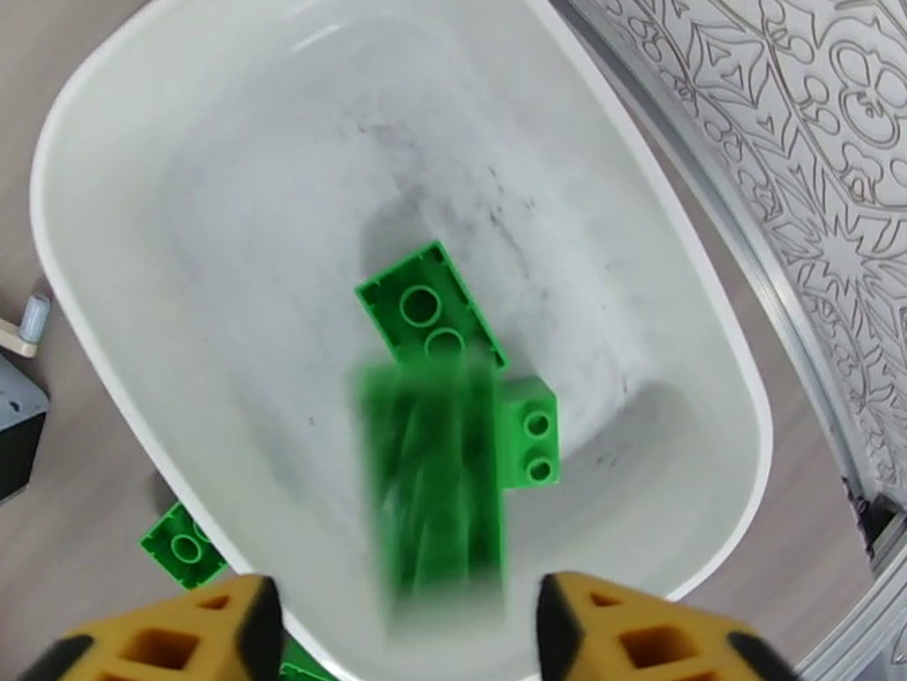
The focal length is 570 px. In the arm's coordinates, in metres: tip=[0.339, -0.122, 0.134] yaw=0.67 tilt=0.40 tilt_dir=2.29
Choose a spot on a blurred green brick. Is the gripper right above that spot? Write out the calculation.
Blurred green brick: at (436, 486)
Spot straight below the gripper: (430, 476)
Error right in the picture ~ 0.002 m
Error up in the picture ~ -0.003 m
Picture right, in the arm's axes = (cos(yaw), sin(yaw)) = (cos(0.67), sin(0.67)) = (0.784, 0.621)
Picture up, in the arm's axes = (-sin(yaw), cos(yaw)) = (-0.621, 0.784)
Move = error right * picture right + error up * picture up = 0.002 * (0.784, 0.621) + (-0.003) * (-0.621, 0.784) = (0.003, -0.001) m
Target = tip + move = (0.339, -0.122) + (0.003, -0.001) = (0.342, -0.123) m
Distance to move = sqrt(0.003**2 + (-0.001)**2) = 0.003 m
Lined up (within 0.02 m)? 0.003 < 0.02, so yes
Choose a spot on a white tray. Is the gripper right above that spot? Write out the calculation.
White tray: at (234, 136)
Spot straight below the gripper: (430, 476)
Error right in the picture ~ -0.072 m
Error up in the picture ~ 0.111 m
Picture right, in the arm's axes = (cos(yaw), sin(yaw)) = (cos(0.67), sin(0.67)) = (0.784, 0.621)
Picture up, in the arm's axes = (-sin(yaw), cos(yaw)) = (-0.621, 0.784)
Move = error right * picture right + error up * picture up = -0.072 * (0.784, 0.621) + 0.111 * (-0.621, 0.784) = (-0.125, 0.042) m
Target = tip + move = (0.339, -0.122) + (-0.125, 0.042) = (0.214, -0.080) m
Distance to move = sqrt((-0.125)**2 + 0.042**2) = 0.132 m
Lined up (within 0.02 m)? 0.132 >= 0.02, so no
